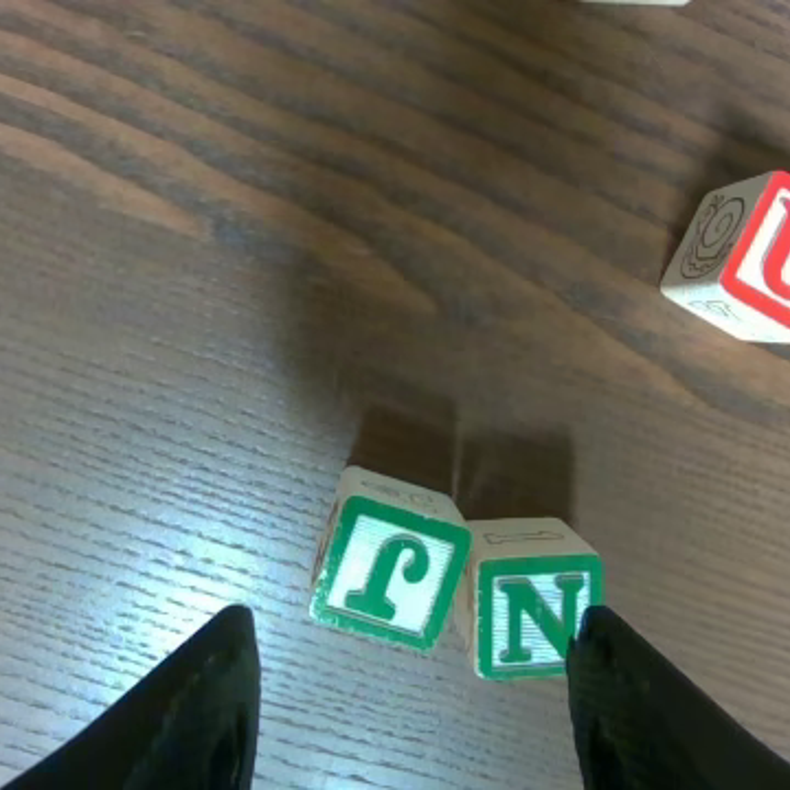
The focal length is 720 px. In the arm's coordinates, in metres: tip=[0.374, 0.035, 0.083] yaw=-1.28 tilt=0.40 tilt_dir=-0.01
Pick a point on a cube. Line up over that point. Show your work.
Cube: at (396, 540)
Going straight down, the gripper lands at: (369, 530)
Error right in the picture ~ 0.005 m
Error up in the picture ~ -0.003 m
Picture right, in the arm's axes = (cos(yaw), sin(yaw)) = (cos(-1.28), sin(-1.28)) = (0.287, -0.958)
Picture up, in the arm's axes = (-sin(yaw), cos(yaw)) = (0.958, 0.287)
Move = error right * picture right + error up * picture up = 0.005 * (0.287, -0.958) + (-0.003) * (0.958, 0.287) = (-0.001, -0.006) m
Goal = tip + move = (0.374, 0.035) + (-0.001, -0.006) = (0.373, 0.029) m
Distance to move = sqrt((-0.001)**2 + (-0.006)**2) = 0.006 m
Lined up before the move (within 0.02 m)? 0.006 < 0.02, so yes
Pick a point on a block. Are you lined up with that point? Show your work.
Block: at (777, 249)
Going straight down, the gripper lands at: (369, 530)
Error right in the picture ~ 0.092 m
Error up in the picture ~ 0.062 m
Picture right, in the arm's axes = (cos(yaw), sin(yaw)) = (cos(-1.28), sin(-1.28)) = (0.287, -0.958)
Picture up, in the arm's axes = (-sin(yaw), cos(yaw)) = (0.958, 0.287)
Move = error right * picture right + error up * picture up = 0.092 * (0.287, -0.958) + 0.062 * (0.958, 0.287) = (0.086, -0.070) m
Goal = tip + move = (0.374, 0.035) + (0.086, -0.070) = (0.460, -0.035) m
Distance to move = sqrt(0.086**2 + (-0.070)**2) = 0.111 m
Lined up (within 0.02 m)? 0.111 >= 0.02, so no
